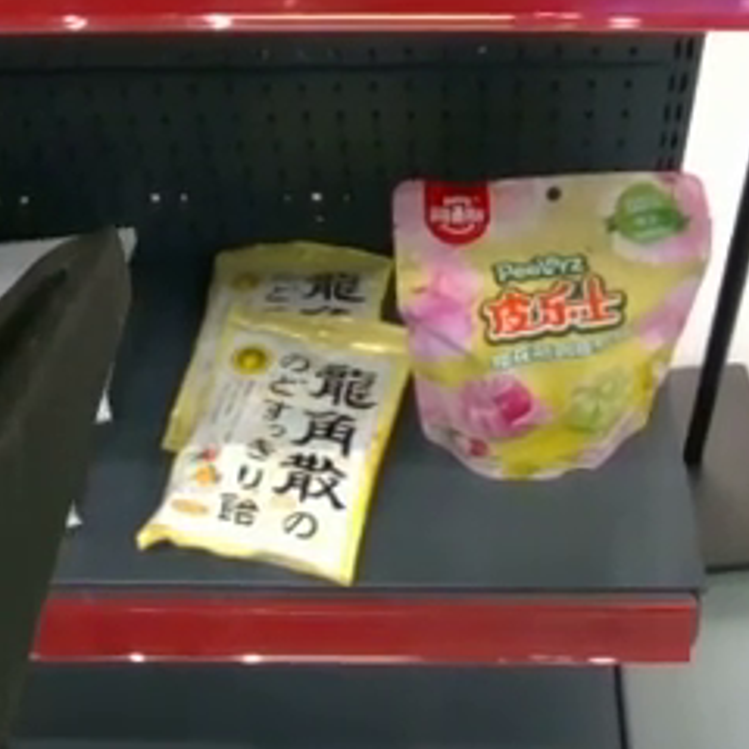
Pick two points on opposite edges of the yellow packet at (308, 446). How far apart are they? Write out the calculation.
Physical size ~ 11.8 cm
Edge pixels: (202, 417), (377, 465)
Size in the image = sqrt((377 - 202)**2 + (465 - 417)**2) = 181 px
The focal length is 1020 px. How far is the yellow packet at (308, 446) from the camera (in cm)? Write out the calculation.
Distance from the camera = focal length * physical size / size in the image = 1020 * 11.8 / 181 = 66.5 cm
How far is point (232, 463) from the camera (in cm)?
63.9
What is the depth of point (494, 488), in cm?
65.6
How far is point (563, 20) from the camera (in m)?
0.31
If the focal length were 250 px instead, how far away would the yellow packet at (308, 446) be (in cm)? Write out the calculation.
Distance from the camera = focal length * physical size / size in the image = 250 * 11.8 / 181 = 16.3 cm
